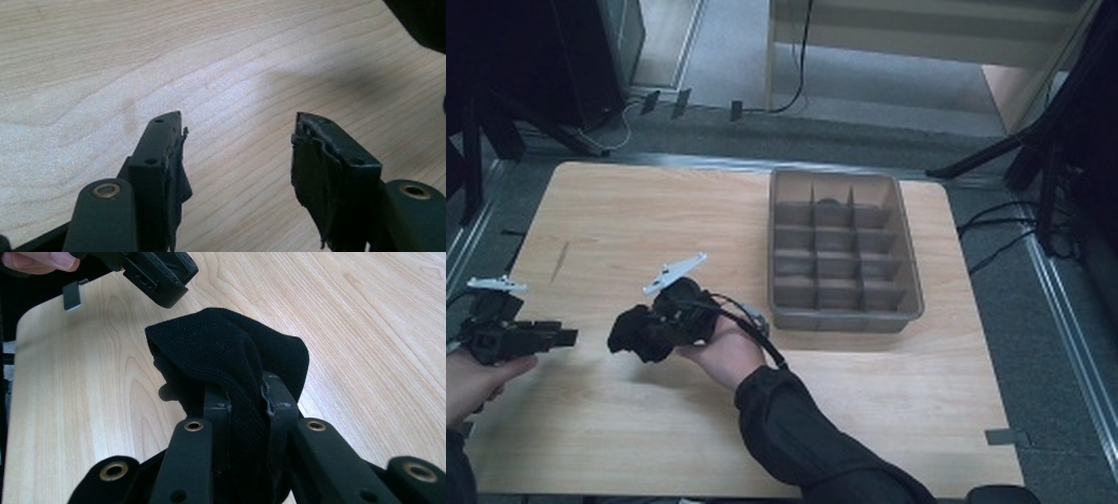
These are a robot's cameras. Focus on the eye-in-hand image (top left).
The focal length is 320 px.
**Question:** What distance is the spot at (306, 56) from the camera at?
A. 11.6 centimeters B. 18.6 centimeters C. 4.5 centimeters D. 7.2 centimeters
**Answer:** B.

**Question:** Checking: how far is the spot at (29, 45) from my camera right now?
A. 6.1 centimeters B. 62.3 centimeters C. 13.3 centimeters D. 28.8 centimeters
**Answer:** C.

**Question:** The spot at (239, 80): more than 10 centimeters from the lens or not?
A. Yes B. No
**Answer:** A.

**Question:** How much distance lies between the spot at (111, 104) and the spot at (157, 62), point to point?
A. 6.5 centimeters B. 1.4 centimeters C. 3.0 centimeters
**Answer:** C.

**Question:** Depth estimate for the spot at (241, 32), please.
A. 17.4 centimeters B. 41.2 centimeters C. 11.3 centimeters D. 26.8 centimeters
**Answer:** A.

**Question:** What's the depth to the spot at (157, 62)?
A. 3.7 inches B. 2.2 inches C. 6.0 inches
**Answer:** C.

